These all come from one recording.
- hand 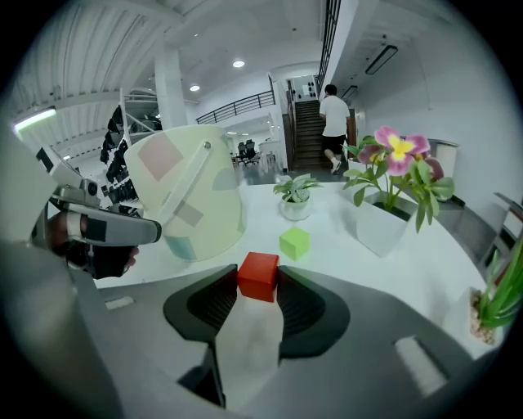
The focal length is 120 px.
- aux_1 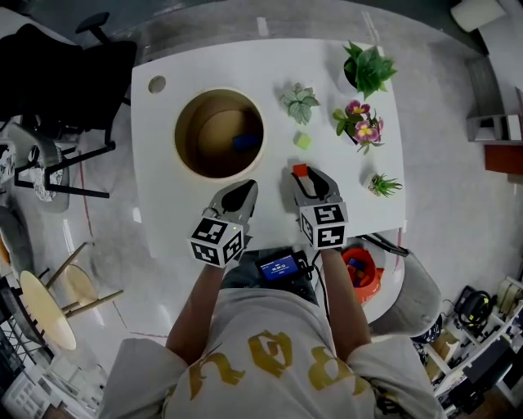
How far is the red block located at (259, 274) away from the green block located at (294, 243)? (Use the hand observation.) Roughly 0.079 meters.
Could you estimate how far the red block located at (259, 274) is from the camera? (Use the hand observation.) Roughly 0.077 meters.
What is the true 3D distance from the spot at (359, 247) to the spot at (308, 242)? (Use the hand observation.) Roughly 0.078 meters.
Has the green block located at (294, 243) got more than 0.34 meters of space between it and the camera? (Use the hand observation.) Nope.
